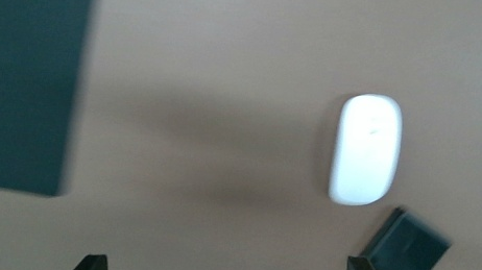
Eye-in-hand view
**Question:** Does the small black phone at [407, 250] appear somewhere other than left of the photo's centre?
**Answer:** Yes

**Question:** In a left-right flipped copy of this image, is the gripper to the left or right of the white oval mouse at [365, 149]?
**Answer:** Right

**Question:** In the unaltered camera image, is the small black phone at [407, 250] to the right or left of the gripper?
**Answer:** Right

